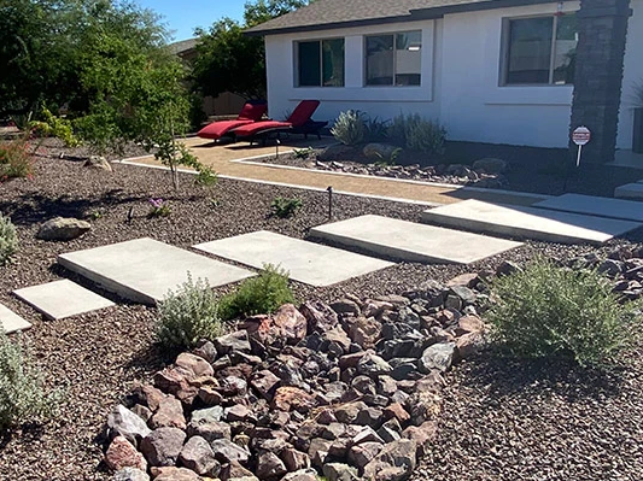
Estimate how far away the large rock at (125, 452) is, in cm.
282.2
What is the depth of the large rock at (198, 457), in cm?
283.0
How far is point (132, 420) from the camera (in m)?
3.043
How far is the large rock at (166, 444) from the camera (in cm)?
290.6
